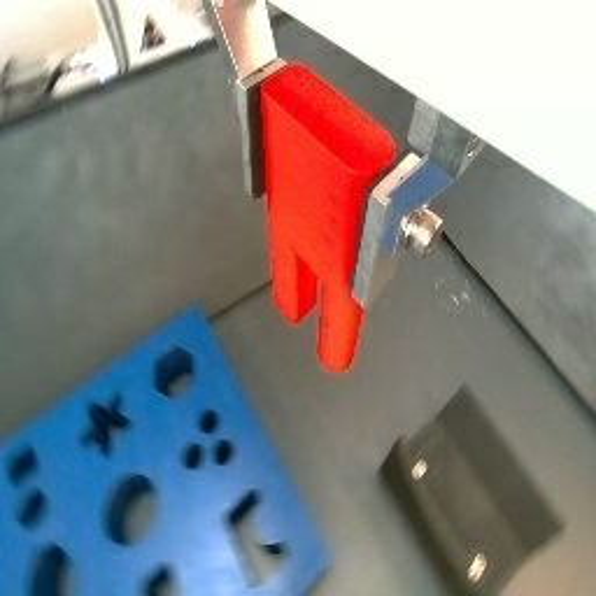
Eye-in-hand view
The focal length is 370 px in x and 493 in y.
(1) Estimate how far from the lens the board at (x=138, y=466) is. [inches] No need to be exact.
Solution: 12
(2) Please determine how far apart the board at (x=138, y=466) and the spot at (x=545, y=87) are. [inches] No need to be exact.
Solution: 13
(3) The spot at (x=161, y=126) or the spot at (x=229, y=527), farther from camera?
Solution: spot at (x=161, y=126)
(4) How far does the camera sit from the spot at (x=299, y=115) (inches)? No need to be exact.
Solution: 5
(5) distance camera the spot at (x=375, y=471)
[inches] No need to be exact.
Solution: 14
